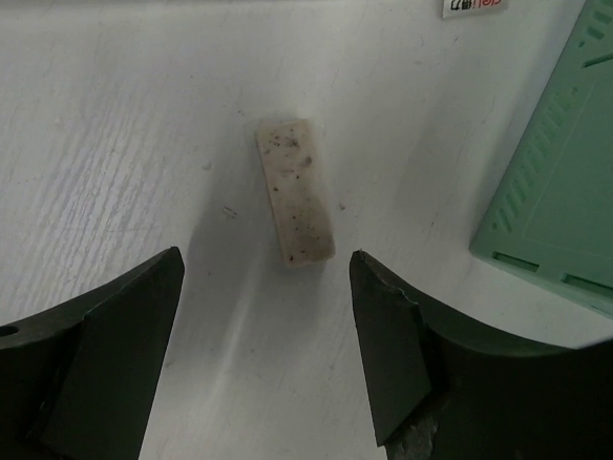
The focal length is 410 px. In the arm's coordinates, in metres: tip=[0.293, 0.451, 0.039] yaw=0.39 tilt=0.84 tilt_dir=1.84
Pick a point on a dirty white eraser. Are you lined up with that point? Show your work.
Dirty white eraser: pixel (288, 152)
Going straight down, the gripper lands at: (261, 253)
Gap right in the picture ~ 0.008 m
Gap up in the picture ~ 0.039 m
Picture right, in the arm's axes = (cos(yaw), sin(yaw)) = (cos(0.39), sin(0.39)) = (0.925, 0.380)
Picture up, in the arm's axes = (-sin(yaw), cos(yaw)) = (-0.380, 0.925)
Move = gap right * picture right + gap up * picture up = 0.008 * (0.925, 0.380) + 0.039 * (-0.380, 0.925) = (-0.007, 0.039) m
New position = tip + move = (0.293, 0.451) + (-0.007, 0.039) = (0.286, 0.490) m
Distance to move = sqrt((-0.007)**2 + 0.039**2) = 0.040 m
Lined up (within 0.02 m)? 0.040 >= 0.02, so no
